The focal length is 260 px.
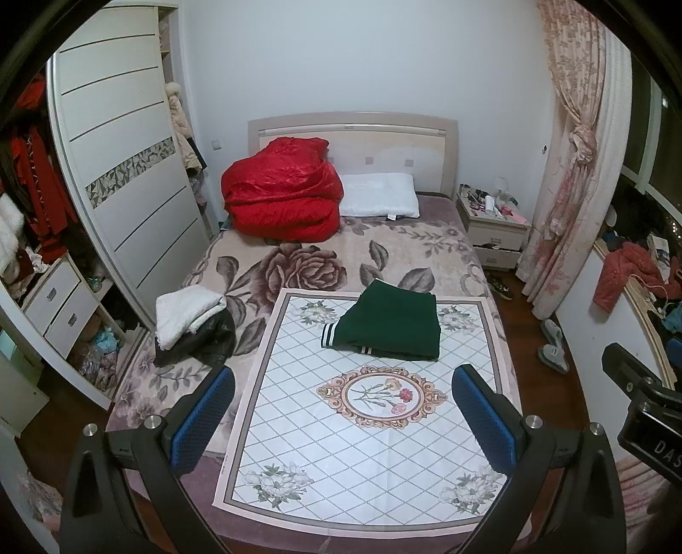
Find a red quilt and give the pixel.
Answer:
[281, 192]

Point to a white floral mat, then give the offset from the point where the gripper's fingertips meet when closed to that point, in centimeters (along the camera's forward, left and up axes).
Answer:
(341,426), offset (46.8, -0.3, -31.9)

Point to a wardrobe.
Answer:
[115,162]

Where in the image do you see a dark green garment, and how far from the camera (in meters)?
(390, 322), 0.796 meters

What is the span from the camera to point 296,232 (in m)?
1.186

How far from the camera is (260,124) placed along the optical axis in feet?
4.628

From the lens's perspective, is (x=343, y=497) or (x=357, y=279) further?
(x=357, y=279)

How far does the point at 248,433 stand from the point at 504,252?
169.9cm

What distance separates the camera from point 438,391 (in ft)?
2.110

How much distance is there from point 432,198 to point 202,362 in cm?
151.1

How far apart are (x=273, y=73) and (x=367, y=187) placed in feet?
3.141

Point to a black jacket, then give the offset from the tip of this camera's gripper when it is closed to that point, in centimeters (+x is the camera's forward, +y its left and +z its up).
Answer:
[194, 328], offset (64.0, 48.7, -10.4)

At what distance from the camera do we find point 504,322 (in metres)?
1.299

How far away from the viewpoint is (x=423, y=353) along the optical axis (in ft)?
2.348

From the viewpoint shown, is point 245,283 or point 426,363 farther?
point 245,283

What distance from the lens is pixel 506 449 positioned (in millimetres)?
64

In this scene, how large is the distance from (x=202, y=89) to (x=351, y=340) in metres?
1.839

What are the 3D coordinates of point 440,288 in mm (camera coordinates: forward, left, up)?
(947, -384, -3)

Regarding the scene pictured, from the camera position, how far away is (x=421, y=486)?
18.07 inches

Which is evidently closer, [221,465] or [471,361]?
[221,465]

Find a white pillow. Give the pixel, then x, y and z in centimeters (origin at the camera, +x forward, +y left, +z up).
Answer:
[380, 196], at (138.8, -22.1, 50.6)

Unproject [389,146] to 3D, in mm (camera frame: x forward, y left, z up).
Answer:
(1416, -300, 863)

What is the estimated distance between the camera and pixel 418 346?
0.727 metres
